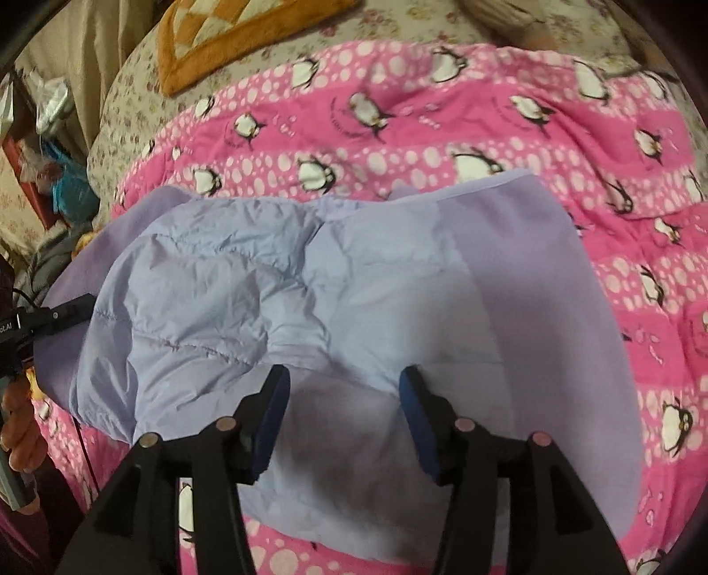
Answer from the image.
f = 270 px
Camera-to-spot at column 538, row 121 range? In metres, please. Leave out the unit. 0.175
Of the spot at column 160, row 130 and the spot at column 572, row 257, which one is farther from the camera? spot at column 160, row 130
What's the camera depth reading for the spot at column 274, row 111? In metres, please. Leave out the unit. 0.274
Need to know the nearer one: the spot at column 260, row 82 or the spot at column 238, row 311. spot at column 238, row 311
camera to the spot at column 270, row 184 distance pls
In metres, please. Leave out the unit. 0.314
